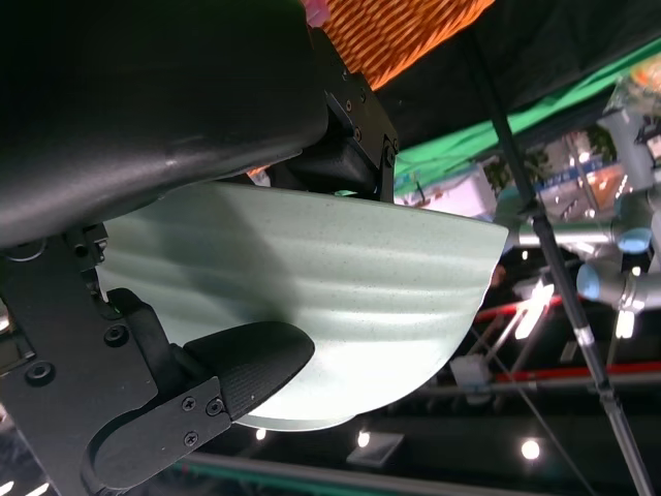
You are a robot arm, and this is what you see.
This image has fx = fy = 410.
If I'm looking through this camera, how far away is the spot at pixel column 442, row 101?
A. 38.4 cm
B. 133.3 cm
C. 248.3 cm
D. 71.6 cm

D

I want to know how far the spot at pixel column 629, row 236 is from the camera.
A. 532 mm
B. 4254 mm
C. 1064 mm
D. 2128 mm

C

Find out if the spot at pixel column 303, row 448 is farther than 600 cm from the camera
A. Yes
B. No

B

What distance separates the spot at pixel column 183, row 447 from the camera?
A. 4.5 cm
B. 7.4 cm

B

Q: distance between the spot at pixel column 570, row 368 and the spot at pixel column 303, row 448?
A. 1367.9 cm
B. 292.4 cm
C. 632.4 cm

B

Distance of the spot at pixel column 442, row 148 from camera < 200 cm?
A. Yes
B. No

A

